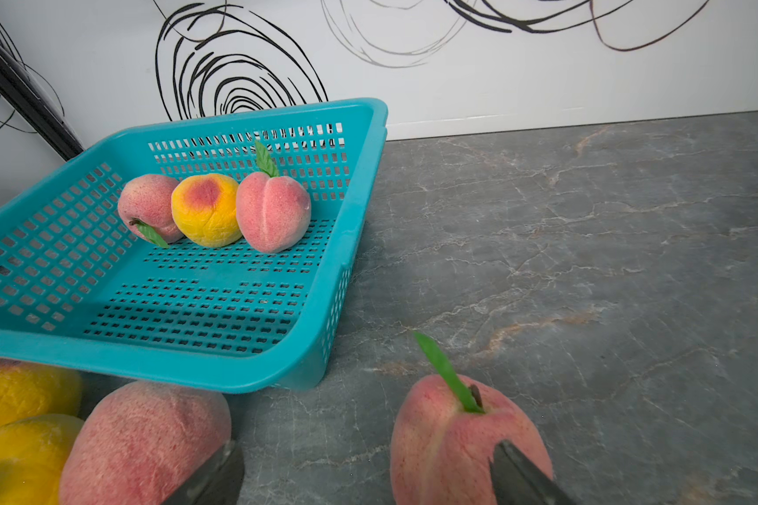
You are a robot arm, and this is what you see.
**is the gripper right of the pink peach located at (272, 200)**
Yes

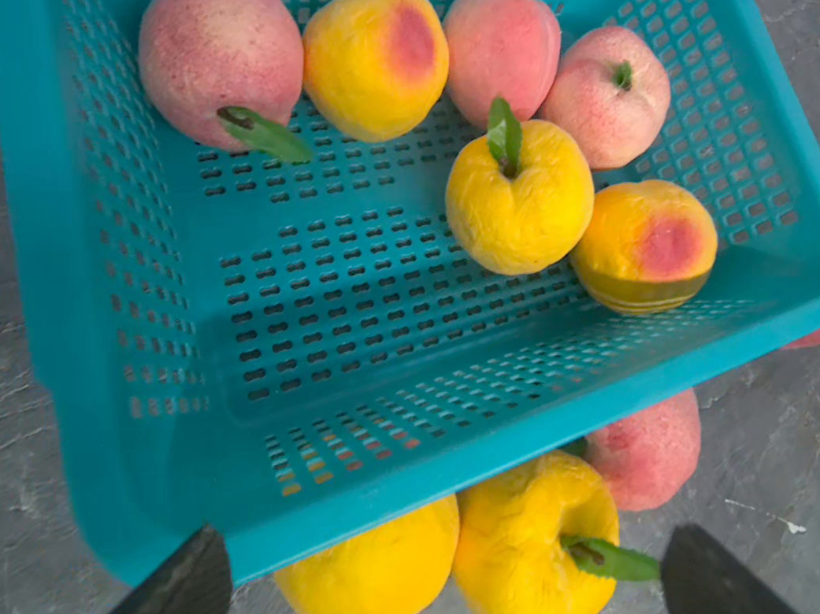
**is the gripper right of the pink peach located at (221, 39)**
Yes

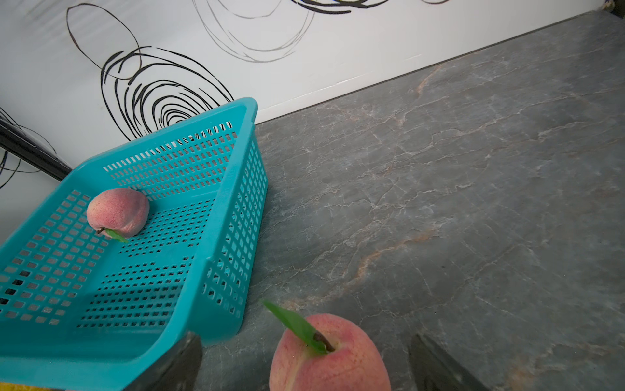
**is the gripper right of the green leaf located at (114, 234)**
Yes

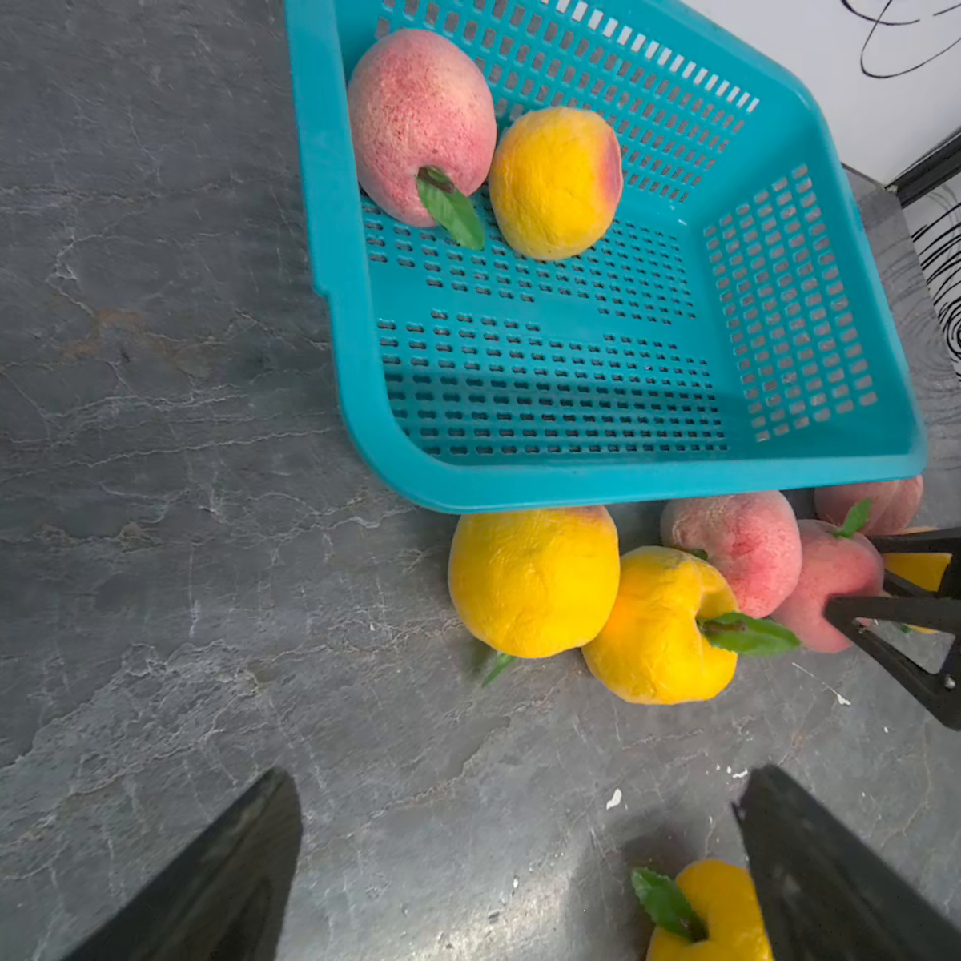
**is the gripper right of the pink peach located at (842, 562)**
No

